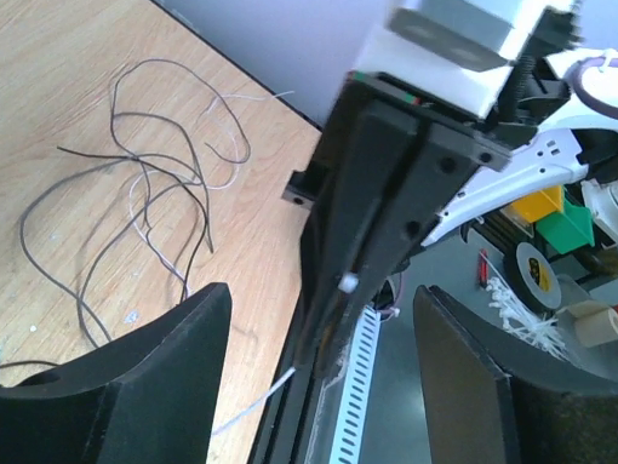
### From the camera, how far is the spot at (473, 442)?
Maybe 8.9 cm.

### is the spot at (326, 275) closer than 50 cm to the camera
Yes.

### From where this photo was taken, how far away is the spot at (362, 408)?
Close to 58.0 cm.

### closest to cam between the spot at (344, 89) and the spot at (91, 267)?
It's the spot at (344, 89).

